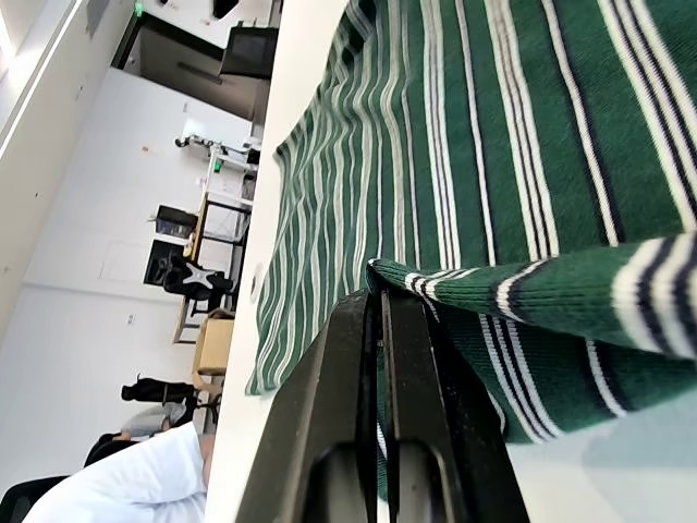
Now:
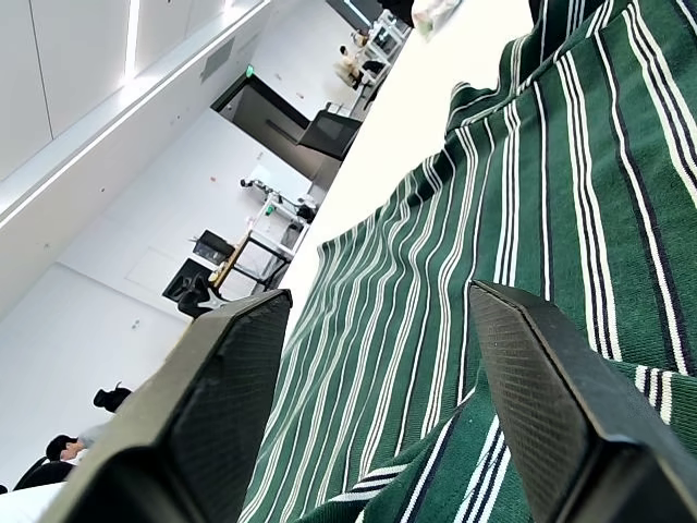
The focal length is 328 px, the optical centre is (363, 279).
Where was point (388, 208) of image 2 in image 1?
[326, 79]
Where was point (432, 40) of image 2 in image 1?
out of view
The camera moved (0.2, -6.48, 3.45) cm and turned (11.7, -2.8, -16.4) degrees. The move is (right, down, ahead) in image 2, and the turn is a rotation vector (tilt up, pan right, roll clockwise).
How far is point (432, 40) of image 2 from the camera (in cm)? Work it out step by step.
Same point in image 1: out of view, so can't triangulate
Estimated depth ≈ 74.3 cm
